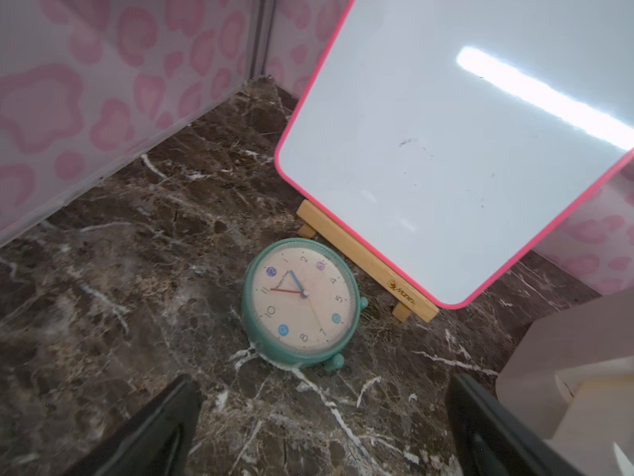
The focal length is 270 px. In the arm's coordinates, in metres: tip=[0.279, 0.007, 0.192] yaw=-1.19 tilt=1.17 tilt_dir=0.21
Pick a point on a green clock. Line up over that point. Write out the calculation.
Green clock: at (301, 300)
Spot straight below the gripper: (248, 430)
Gap right in the picture ≈ 0.032 m
Gap up in the picture ≈ 0.101 m
Picture right, in the arm's axes = (cos(yaw), sin(yaw)) = (cos(-1.19), sin(-1.19)) = (0.372, -0.928)
Picture up, in the arm's axes = (-sin(yaw), cos(yaw)) = (0.928, 0.372)
Move = gap right × picture right + gap up × picture up = 0.032 × (0.372, -0.928) + 0.101 × (0.928, 0.372) = (0.106, 0.008) m
Target = tip + move = (0.279, 0.007) + (0.106, 0.008) = (0.385, 0.015) m
Length of the move = √(0.106² + 0.008²) = 0.106 m
Lined up before moving (within 0.02 m)? 0.106 ≥ 0.02, so no
